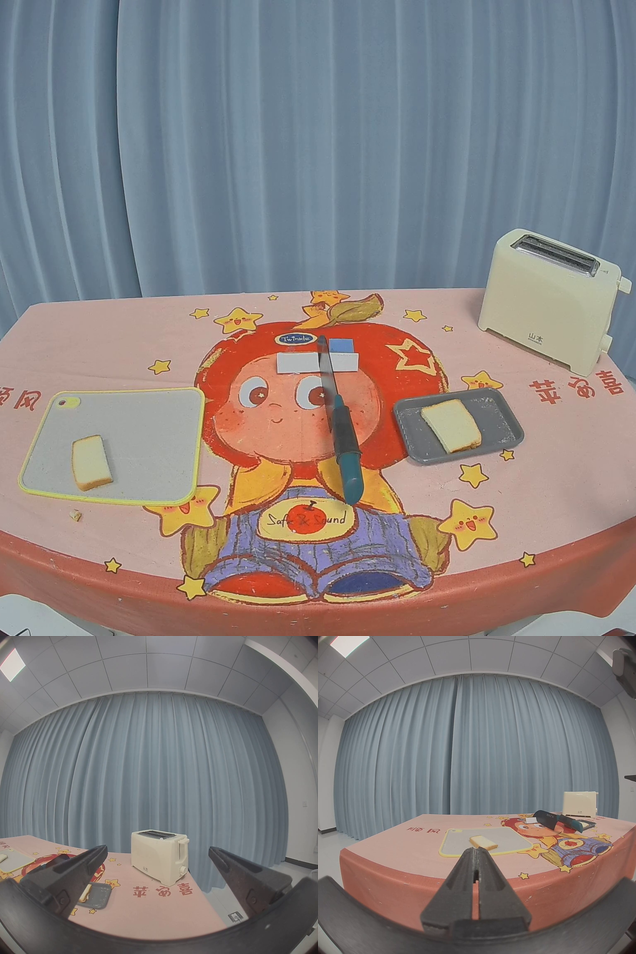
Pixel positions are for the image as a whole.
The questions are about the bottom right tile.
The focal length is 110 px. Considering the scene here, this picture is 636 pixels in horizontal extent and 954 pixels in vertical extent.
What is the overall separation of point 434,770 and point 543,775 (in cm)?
132.7

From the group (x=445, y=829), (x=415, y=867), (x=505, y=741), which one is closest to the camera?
(x=415, y=867)

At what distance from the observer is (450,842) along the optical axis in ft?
1.004

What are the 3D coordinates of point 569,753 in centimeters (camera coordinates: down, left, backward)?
(-58.6, -131.1, -120.4)

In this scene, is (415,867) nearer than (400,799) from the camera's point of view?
Yes

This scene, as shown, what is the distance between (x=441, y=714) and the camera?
1.202 m

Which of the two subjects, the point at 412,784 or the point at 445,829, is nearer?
the point at 445,829

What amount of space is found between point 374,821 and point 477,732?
6.503ft

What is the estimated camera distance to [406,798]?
1247 millimetres

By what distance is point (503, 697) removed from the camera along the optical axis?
47.95 inches

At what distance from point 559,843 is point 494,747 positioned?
1178 mm

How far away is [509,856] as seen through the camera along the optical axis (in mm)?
233

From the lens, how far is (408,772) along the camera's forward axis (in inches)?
48.77

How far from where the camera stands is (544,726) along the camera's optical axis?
1197mm

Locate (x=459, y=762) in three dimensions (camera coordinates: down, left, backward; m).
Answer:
(-0.375, 0.200, -1.215)

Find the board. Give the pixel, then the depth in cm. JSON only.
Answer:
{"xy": [510, 837], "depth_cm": 34.2}

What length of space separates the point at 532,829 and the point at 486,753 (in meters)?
1.020

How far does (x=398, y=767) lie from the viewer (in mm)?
1227
